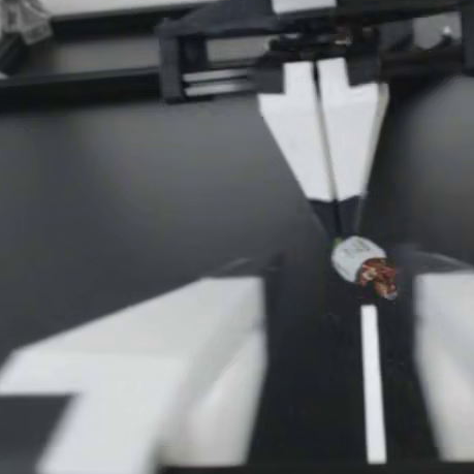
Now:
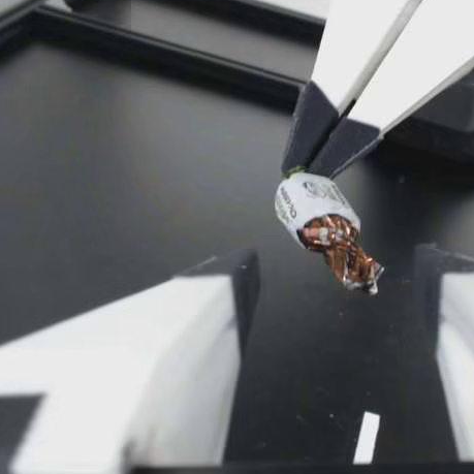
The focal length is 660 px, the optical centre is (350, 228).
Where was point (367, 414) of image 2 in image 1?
[365, 306]
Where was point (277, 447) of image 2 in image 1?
[300, 355]
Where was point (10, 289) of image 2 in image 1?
[46, 316]
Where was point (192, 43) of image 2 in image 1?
[123, 65]
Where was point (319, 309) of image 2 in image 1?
[302, 241]
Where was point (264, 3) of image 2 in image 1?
[173, 5]
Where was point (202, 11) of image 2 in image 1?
[122, 33]
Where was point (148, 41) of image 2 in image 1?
[83, 77]
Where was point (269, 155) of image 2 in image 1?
[221, 134]
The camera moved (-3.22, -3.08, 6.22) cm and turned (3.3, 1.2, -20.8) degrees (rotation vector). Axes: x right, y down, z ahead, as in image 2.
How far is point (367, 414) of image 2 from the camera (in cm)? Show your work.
Same point in image 1: (365, 306)
Lens distortion: small
With the camera's turn undone = (365, 306) rotated by (-3.3, -1.2, 20.8) degrees = (316, 342)
Disparity in y = 342 − 414 = -72 px
Pixels from centre = 342 − 228 = 114 px
Depth = (focal length × move down − pixels from centre × move ahead) / disparity = (660 × (-3.08) − 114 × 6.22) / (-72) = (-2032.8 − 709.08) / (-72) = -2741.88 / (-72) = 38.1 cm
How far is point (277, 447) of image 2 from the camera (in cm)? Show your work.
Same point in image 1: (300, 355)
Lens distortion: small
With the camera's turn undone = (300, 355) rotated by (-3.3, -1.2, 20.8) degrees = (236, 365)
Disparity in y = 365 − 447 = -82 px
Pixels from centre = 365 − 228 = 137 px
Depth = (focal length × move down − pixels from centre × move ahead) / disparity = (660 × (-3.08) − 137 × 6.22) / (-82) = (-2032.8 − 852.14) / (-82) = -2884.94 / (-82) = 35.2 cm
